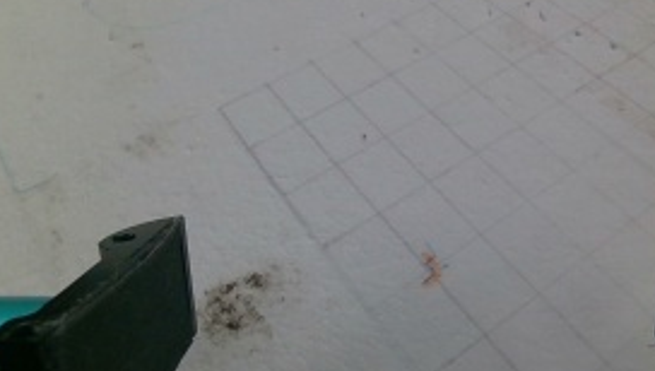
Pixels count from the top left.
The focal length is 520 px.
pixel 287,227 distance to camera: 0.158 meters
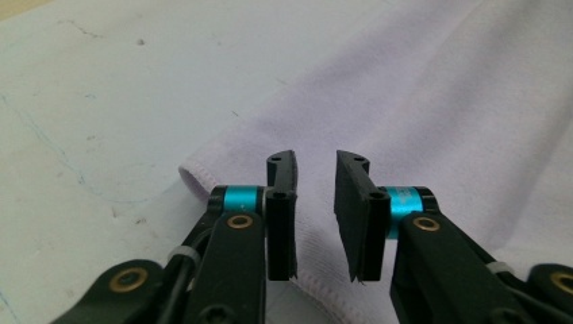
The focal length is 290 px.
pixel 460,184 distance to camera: 0.169 meters
